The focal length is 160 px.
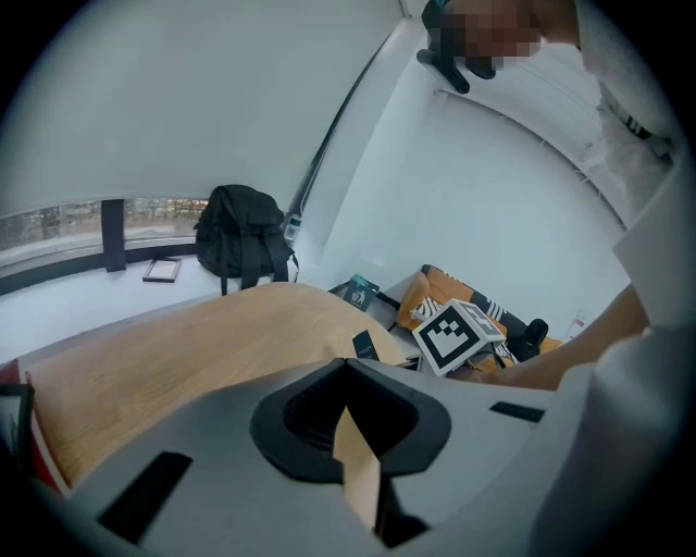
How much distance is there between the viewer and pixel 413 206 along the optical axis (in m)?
1.595

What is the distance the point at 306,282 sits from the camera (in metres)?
0.981

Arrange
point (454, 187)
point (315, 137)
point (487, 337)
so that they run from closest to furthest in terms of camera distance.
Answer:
point (487, 337) < point (315, 137) < point (454, 187)

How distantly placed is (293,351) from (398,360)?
0.288m

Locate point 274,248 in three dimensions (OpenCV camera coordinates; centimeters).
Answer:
(-28.4, -12.9, 63.6)

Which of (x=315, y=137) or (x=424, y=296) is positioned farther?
(x=424, y=296)

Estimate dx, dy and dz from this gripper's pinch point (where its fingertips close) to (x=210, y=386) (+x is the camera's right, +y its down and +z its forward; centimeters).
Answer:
(-21.2, 11.0, 7.2)

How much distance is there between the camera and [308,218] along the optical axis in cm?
97.2

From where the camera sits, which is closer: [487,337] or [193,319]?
[487,337]

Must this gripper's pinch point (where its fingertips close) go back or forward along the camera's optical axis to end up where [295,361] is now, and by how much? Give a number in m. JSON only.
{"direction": "forward", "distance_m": 0.190}

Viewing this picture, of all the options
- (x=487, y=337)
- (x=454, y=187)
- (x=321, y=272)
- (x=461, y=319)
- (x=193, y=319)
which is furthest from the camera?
(x=454, y=187)

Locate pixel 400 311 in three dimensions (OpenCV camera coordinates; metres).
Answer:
(0.472, 0.263, 1.307)

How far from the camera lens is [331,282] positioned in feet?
4.535

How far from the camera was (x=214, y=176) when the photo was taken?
43.9 centimetres

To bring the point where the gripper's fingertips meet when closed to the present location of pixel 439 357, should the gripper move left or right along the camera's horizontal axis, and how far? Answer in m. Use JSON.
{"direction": "right", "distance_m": 0.093}

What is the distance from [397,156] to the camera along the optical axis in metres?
1.198

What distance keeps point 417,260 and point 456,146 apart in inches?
54.19

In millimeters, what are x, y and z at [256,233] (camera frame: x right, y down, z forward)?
(-332, -177, 565)

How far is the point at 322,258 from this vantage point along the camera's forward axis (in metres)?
1.008

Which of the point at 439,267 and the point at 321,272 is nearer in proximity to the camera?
the point at 321,272

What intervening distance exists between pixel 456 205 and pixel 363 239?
3.487 feet

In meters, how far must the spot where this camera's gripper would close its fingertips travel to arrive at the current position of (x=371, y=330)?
0.416

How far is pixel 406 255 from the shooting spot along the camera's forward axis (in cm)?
173.6

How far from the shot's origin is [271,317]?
38.2cm

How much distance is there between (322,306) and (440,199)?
5.658 feet

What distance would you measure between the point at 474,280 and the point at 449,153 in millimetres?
1397

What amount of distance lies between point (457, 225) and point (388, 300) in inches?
44.72
